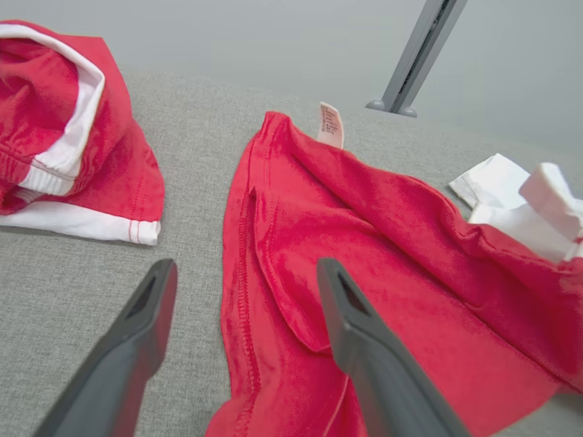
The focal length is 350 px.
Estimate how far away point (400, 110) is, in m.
0.739
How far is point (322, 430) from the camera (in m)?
0.157
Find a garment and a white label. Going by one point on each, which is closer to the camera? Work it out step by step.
Garment: at (21, 137), depth: about 17.8 cm
White label: at (330, 137), depth: about 27.9 cm
Depths: 17.8 < 27.9
Closer: garment
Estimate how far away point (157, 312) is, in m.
0.084
